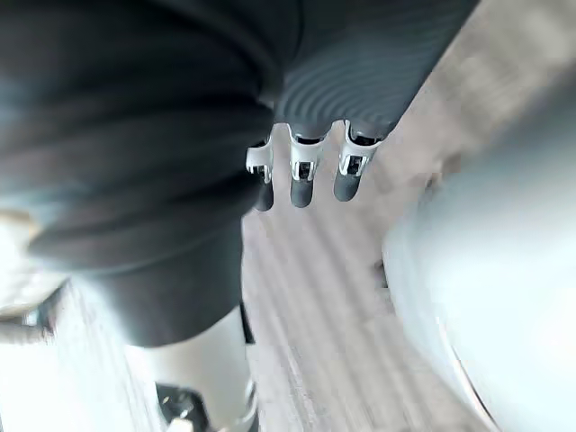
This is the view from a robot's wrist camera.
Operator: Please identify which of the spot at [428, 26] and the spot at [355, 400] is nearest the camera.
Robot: The spot at [428, 26] is closer to the camera.
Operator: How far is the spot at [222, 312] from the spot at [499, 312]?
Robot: About 14.7 cm, straight-line.
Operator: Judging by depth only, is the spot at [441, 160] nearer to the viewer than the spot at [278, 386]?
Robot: yes
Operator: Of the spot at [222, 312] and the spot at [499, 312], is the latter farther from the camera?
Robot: yes
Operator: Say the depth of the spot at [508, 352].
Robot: Estimated at 13.8 cm.
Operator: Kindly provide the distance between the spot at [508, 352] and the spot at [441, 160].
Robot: The distance is about 44.4 cm.
